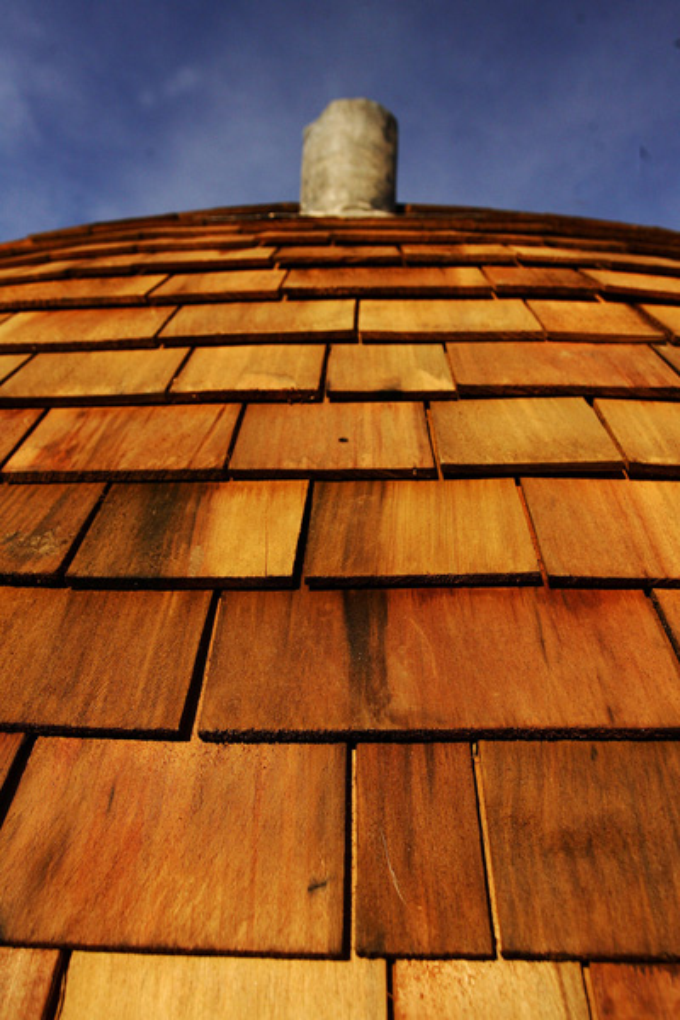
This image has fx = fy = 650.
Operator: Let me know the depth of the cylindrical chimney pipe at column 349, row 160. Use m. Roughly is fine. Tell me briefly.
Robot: Approximately 1.7 m.
